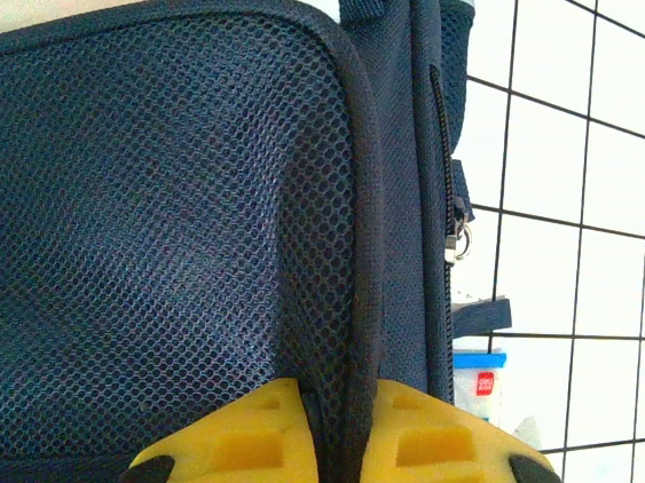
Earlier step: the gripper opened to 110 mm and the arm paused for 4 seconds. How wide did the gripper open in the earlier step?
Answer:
110 mm
Looking at this photo, what's the depth of the surface at [70, 158] in millimeters?
Answer:
90 mm
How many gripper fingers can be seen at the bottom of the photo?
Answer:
There are two gripper fingers.
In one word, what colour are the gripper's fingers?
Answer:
Yellow
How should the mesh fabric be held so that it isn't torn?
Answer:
Gently, by its thick edging
